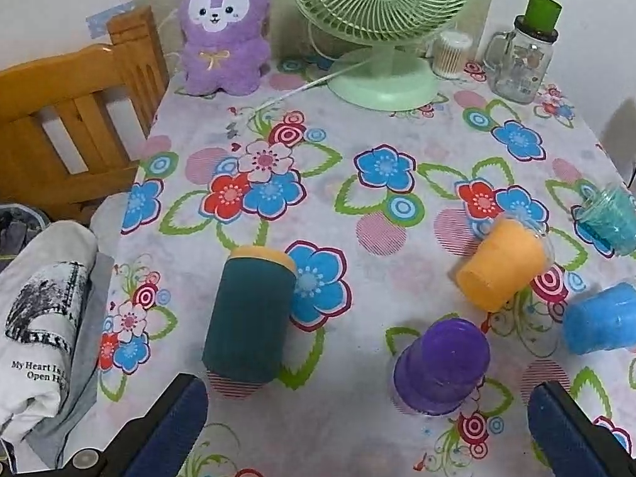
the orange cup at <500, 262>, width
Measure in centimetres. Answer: 6.3
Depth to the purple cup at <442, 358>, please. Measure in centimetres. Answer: 26.7
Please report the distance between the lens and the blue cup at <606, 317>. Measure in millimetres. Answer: 320
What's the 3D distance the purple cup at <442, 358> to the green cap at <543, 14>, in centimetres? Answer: 52.4
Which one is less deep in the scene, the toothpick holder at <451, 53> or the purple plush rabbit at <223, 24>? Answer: purple plush rabbit
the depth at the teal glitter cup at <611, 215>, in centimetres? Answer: 39.8
